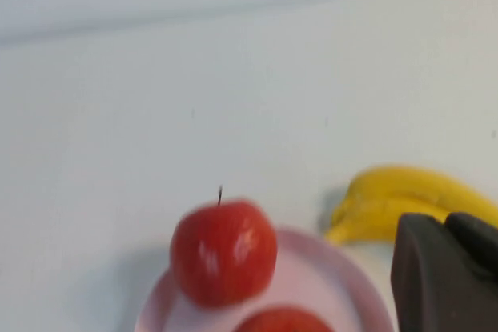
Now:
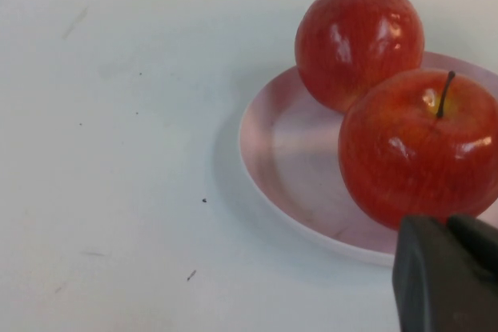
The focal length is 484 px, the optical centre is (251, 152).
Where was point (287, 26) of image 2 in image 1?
[169, 175]
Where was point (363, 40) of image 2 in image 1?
[226, 254]
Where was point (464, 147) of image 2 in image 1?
out of view
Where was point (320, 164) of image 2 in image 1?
out of view
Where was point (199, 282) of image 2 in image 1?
out of view
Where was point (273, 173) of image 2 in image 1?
out of view
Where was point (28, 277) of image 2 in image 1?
out of view
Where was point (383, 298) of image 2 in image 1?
out of view
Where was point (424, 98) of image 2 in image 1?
out of view
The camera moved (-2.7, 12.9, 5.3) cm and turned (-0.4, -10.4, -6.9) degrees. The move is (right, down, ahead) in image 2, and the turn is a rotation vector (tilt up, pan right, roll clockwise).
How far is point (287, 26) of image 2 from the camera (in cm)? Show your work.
Same point in image 1: (169, 175)
Lens distortion: small
Without the rotation = (169, 175) rotated by (0.4, 10.4, 6.9) degrees = (255, 167)
Parallax in y = 167 − 26 = 141 px
Pixels from centre = 167 − 152 = 15 px
Depth = (focal length × move down − pixels from centre × move ahead) / parallax = (484 × 12.9 − 15 × 5.3) / 141 = (6243.6 − 79.5) / 141 = 6164.1 / 141 = 43.7 cm
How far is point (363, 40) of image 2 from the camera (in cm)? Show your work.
Same point in image 1: (226, 254)
Lens distortion: small
Without the rotation = (226, 254) rotated by (0.4, 10.4, 6.9) degrees = (302, 253)
Parallax in y = 253 − 40 = 213 px
Pixels from centre = 253 − 152 = 101 px
Depth = (focal length × move down − pixels from centre × move ahead) / parallax = (484 × 12.9 − 101 × 5.3) / 213 = (6243.6 − 535.3) / 213 = 5708.3 / 213 = 26.8 cm
